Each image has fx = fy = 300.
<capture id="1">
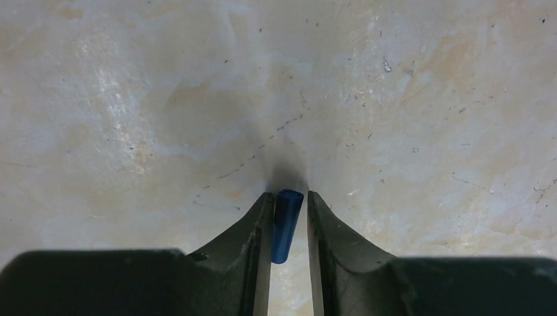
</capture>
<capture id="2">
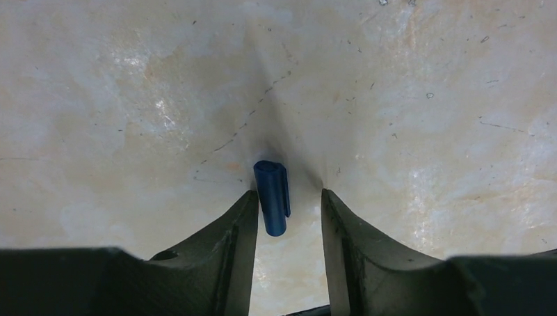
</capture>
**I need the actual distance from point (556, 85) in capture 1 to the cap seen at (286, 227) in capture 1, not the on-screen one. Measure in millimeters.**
151 mm.

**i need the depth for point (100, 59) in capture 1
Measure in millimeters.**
119 mm.

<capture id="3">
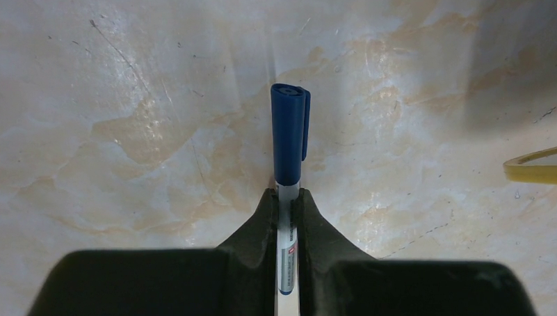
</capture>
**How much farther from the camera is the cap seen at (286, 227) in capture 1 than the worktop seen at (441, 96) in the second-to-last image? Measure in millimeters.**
23 mm.

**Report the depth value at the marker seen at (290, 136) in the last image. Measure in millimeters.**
106 mm.

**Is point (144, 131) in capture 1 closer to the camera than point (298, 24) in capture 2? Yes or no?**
No.

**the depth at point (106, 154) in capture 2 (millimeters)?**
138 mm.

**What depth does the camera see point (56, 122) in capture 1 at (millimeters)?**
128 mm.

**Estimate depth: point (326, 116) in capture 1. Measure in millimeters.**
137 mm.

